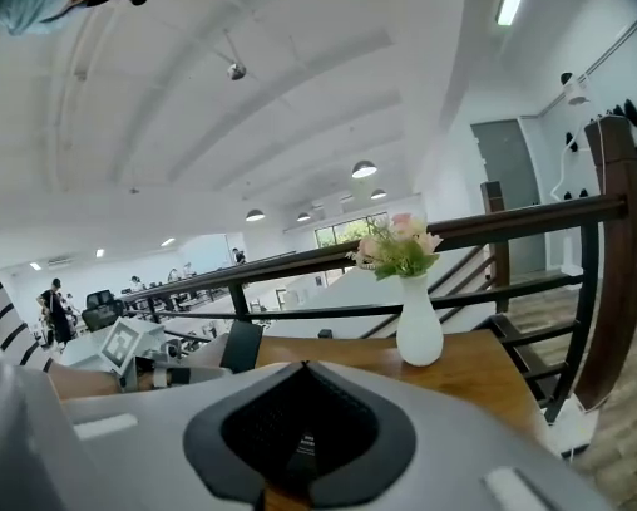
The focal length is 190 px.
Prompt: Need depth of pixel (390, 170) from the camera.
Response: About 5301 millimetres.

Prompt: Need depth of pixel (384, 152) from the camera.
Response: About 4921 millimetres.

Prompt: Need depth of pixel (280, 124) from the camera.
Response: About 3515 millimetres.

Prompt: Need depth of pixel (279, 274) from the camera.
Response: About 687 millimetres.

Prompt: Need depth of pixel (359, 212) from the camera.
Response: About 6369 millimetres.

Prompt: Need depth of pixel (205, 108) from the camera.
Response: About 2529 millimetres.

